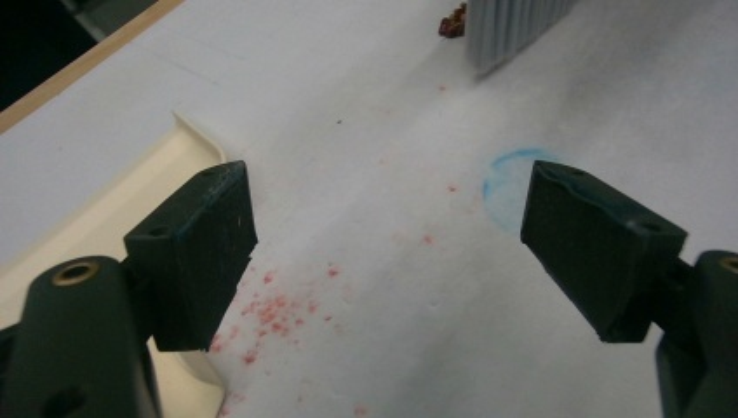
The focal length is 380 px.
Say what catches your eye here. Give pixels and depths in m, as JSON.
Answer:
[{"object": "grey bristles", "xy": [512, 26], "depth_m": 0.209}]

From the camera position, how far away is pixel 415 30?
10.14 inches

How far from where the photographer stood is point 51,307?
0.06m

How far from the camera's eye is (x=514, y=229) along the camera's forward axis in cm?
16.3

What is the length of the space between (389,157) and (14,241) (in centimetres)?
24.4

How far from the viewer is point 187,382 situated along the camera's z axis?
0.511 feet

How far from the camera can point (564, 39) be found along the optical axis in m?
0.22

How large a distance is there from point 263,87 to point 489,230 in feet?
0.61

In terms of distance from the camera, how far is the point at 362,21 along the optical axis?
0.28 metres

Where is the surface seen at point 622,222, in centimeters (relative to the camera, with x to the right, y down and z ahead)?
(4.9, 0.2, 7.3)

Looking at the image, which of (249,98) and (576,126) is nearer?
(576,126)

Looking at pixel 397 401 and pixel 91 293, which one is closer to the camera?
pixel 91 293

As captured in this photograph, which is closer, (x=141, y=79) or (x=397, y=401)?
(x=397, y=401)

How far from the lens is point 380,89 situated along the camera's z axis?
233 millimetres

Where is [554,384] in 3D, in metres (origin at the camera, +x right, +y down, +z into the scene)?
(0.064, 0.060, 0.129)

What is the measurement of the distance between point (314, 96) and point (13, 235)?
0.703 ft

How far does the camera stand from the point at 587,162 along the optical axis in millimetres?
172

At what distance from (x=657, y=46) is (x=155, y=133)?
0.31 metres
